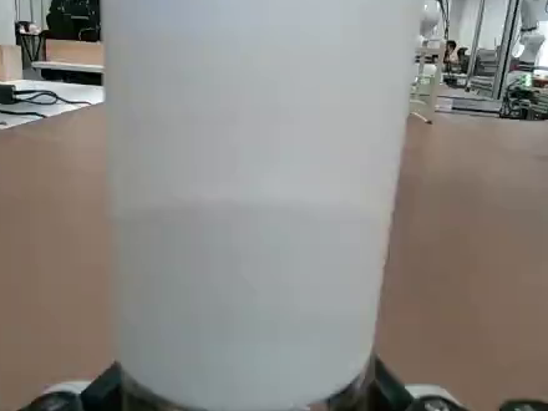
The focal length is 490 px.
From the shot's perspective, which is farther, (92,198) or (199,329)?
(92,198)

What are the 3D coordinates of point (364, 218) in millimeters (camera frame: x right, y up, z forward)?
(17, -2, 94)

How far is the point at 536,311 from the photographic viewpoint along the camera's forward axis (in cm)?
28.0

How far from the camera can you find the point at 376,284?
0.105 meters

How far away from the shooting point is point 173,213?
8.8cm

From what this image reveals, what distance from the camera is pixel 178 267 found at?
91 mm

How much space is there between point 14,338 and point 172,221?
0.575 ft

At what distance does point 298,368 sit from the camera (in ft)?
0.322

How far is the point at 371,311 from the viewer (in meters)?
0.107

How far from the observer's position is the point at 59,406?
106 millimetres

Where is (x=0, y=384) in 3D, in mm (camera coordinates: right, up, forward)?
(-107, -70, 192)

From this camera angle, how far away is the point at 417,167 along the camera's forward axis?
623 millimetres

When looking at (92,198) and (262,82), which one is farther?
(92,198)

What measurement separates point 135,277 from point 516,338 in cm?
22.5

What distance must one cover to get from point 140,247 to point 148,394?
0.034 meters

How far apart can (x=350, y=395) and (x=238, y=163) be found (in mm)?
58
